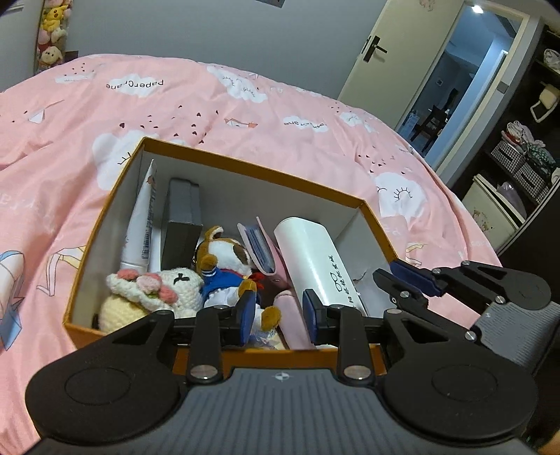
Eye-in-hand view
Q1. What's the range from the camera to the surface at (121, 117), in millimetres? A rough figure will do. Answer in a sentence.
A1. Along the camera's viewing axis, the surface at (121, 117) is 448 mm out.

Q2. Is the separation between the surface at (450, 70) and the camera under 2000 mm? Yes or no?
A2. No.

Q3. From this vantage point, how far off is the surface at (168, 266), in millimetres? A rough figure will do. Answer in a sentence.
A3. Seen from the camera, the surface at (168, 266) lies at a depth of 261 mm.

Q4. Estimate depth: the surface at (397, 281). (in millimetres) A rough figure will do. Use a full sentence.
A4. The distance from the camera to the surface at (397, 281) comes out to 193 mm.

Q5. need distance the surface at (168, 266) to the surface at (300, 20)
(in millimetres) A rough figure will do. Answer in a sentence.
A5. The direct distance between the surface at (168, 266) and the surface at (300, 20) works out to 2089 mm.

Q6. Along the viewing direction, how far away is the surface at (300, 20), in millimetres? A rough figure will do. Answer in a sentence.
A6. The estimated depth of the surface at (300, 20) from the camera is 1494 mm.

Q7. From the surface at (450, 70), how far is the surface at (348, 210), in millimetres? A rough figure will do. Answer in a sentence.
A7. Going straight from the surface at (450, 70) to the surface at (348, 210) covers 5420 mm.

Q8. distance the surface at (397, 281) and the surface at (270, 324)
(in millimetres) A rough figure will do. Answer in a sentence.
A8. The surface at (270, 324) lies at a distance from the surface at (397, 281) of about 106 mm.

